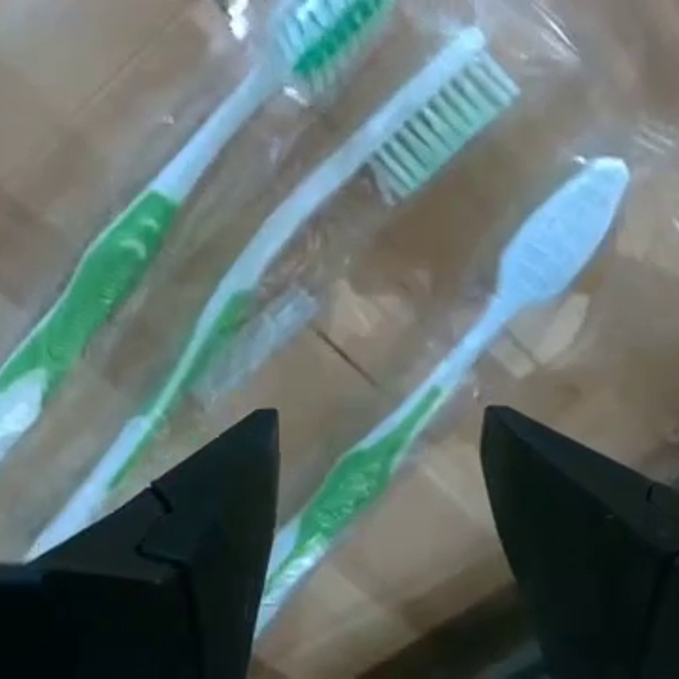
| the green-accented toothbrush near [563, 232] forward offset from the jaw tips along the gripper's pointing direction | 1.9 cm. |
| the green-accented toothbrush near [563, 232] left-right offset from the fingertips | Right by 3.2 cm. |
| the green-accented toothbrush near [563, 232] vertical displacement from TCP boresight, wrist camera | Up by 3.3 cm. |
